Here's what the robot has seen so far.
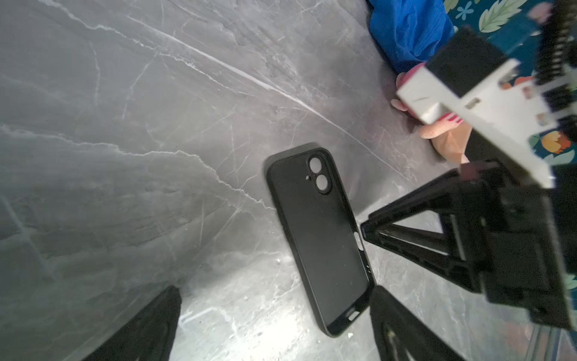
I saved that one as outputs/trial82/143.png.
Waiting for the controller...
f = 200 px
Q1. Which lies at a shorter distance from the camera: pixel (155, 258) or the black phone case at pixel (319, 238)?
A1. Pixel (155, 258)

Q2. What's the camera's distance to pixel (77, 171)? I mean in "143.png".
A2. Approx. 123 mm

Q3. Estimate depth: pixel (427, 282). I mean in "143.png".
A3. Approx. 253 mm

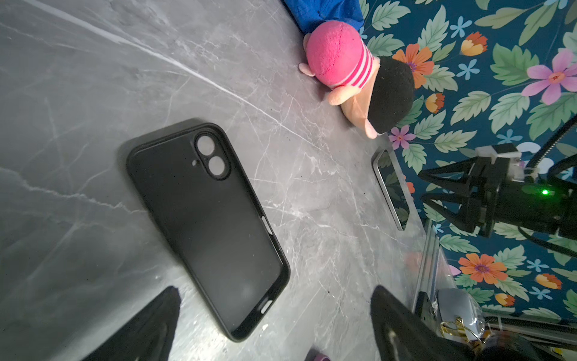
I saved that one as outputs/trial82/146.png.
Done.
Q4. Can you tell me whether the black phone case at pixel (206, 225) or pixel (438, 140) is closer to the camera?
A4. The black phone case at pixel (206, 225)

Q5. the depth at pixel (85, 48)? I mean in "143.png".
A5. Approx. 138 mm

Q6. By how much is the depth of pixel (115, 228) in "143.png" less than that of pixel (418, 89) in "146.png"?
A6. 324 mm

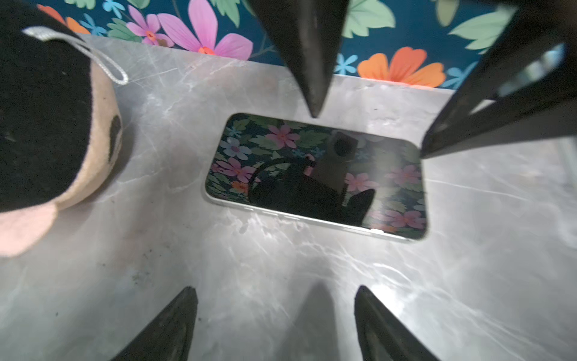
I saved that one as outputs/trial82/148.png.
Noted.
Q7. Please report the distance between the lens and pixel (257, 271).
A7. Approx. 122 mm

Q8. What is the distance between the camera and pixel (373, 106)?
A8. Approx. 174 mm

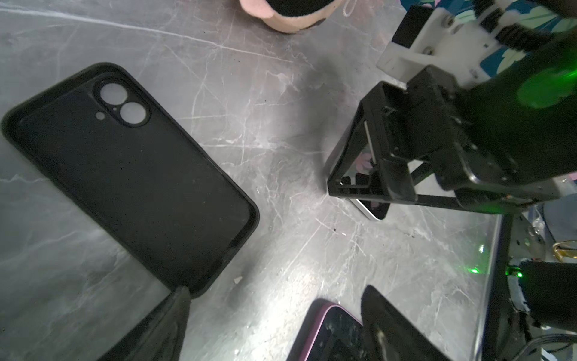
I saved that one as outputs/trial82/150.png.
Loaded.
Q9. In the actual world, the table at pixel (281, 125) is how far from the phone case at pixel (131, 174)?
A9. Approx. 124 mm

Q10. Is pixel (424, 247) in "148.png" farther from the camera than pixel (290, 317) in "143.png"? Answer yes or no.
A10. No

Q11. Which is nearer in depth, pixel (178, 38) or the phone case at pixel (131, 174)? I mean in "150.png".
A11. The phone case at pixel (131, 174)

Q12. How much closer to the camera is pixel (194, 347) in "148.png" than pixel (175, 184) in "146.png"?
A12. 41 mm

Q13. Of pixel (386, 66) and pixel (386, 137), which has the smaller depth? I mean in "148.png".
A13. Pixel (386, 137)

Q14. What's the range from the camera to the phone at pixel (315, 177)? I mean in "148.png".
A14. Approx. 137 mm

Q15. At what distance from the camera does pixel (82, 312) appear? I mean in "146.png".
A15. Approx. 106 mm

